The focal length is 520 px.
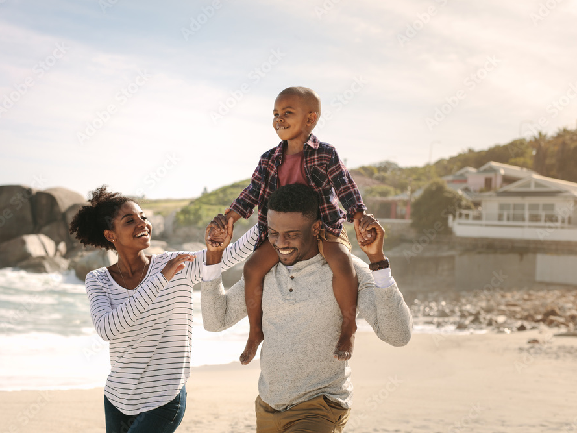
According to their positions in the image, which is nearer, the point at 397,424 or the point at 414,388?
the point at 397,424

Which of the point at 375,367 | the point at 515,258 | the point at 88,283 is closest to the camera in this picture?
the point at 88,283

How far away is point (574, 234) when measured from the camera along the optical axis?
27.2 metres

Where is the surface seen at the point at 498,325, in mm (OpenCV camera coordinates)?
(6731, 3502, 16875)

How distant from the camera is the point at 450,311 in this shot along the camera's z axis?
71.4 feet

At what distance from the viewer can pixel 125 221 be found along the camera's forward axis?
2816 mm

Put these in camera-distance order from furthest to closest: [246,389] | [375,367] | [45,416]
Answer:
[375,367] → [246,389] → [45,416]

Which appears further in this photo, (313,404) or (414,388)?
(414,388)

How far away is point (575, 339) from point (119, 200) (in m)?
13.9

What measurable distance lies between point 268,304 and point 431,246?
99.3ft

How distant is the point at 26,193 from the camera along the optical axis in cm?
3348

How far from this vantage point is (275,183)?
261 cm

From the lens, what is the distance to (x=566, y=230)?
89.6 ft

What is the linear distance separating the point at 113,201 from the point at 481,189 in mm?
37192

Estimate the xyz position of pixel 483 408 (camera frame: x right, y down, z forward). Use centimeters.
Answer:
(304, 298, 819)

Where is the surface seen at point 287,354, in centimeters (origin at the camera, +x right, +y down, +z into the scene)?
(-1, 61, 234)

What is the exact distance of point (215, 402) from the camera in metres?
8.23

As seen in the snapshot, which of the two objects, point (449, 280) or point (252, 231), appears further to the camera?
point (449, 280)

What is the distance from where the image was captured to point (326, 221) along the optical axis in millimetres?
2503

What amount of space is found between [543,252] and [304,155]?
28.1 meters

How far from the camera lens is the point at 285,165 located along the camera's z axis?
2625 mm

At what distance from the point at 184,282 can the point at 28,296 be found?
2368 centimetres

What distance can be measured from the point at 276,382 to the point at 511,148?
5481 cm
